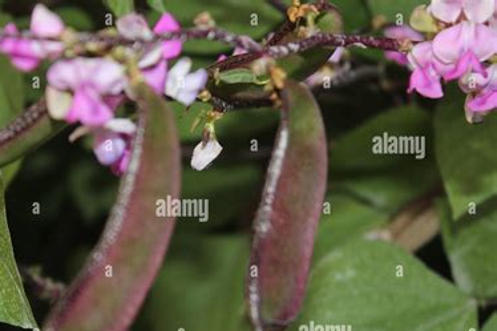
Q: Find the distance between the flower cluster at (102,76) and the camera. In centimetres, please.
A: 36.9 cm.
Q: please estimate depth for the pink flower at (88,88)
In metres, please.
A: Around 0.371 m.
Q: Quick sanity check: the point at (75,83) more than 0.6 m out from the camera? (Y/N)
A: N
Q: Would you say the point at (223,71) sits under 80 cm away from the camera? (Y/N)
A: Y
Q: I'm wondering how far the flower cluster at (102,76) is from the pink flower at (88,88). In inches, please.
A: About 0.2 in.
